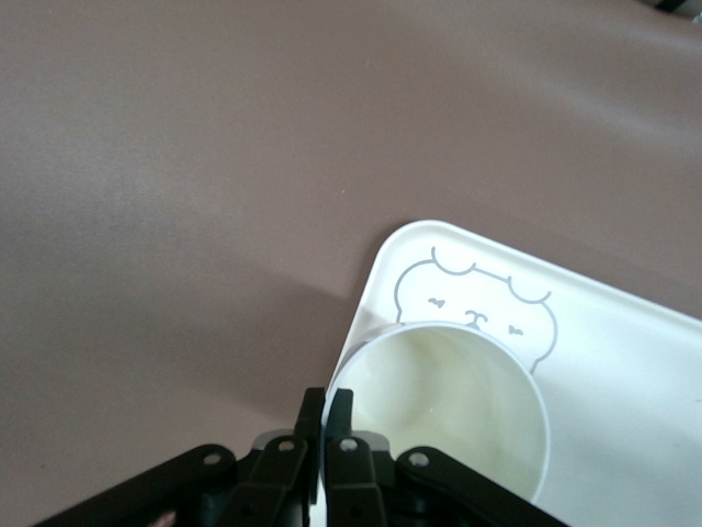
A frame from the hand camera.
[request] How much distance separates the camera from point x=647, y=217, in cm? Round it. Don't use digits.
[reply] Twenty-six centimetres
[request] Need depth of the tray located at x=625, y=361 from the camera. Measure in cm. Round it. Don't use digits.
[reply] Twenty-six centimetres
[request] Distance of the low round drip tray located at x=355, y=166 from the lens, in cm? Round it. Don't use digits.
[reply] No low round drip tray in view
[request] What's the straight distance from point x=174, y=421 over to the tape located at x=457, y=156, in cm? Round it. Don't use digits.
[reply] No tape visible
